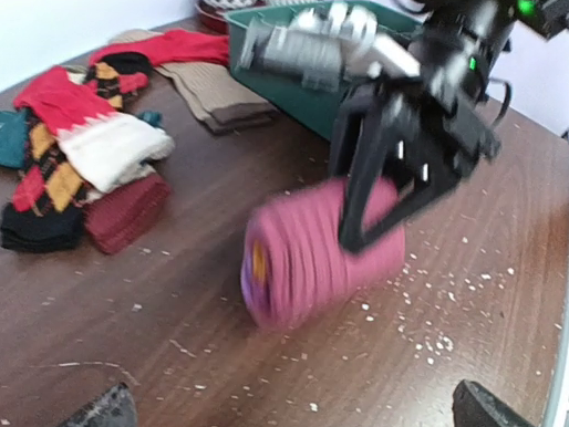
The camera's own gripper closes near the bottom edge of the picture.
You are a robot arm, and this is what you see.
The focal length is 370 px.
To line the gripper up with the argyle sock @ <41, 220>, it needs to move 8 inches left.
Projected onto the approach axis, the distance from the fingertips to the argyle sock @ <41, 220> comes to 6 inches.
